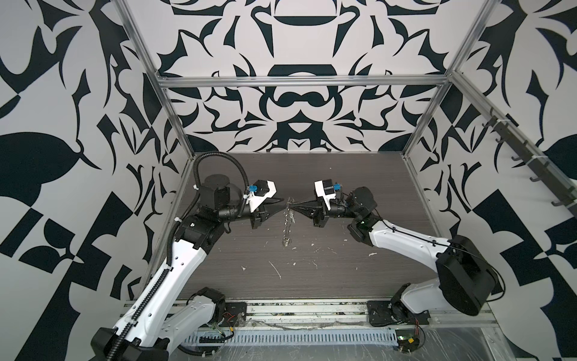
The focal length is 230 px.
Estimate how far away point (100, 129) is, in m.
0.67
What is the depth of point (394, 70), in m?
0.93
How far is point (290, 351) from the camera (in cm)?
69.6
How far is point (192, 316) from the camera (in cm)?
55.5
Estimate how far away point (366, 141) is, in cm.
123.6
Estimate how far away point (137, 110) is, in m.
0.86
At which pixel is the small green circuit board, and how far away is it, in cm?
(407, 340), 71.6 cm
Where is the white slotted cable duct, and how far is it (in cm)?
(346, 335), 72.5 cm
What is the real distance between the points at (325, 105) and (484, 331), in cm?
100.0
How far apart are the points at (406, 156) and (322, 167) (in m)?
0.50
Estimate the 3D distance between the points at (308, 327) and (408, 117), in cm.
100.4
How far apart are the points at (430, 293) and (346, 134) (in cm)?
81.4
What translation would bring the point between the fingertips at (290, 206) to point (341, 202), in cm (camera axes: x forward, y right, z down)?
-1.4, 14.3, -1.2
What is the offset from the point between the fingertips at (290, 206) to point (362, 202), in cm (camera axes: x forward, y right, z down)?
-6.4, 18.7, -1.8
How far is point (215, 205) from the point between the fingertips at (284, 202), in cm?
20.1
